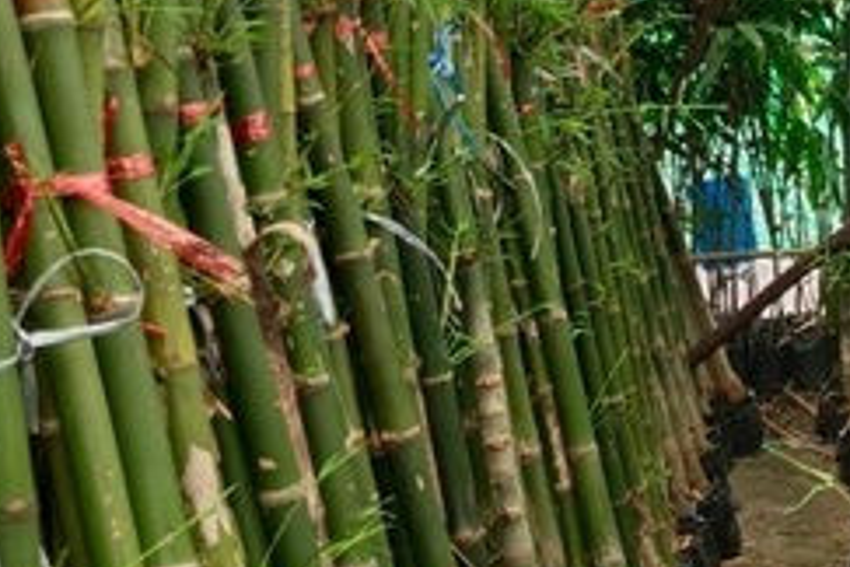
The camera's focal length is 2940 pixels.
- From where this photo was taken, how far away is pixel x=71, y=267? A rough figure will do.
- 1.9 m
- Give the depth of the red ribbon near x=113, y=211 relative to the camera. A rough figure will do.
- 2.0 m
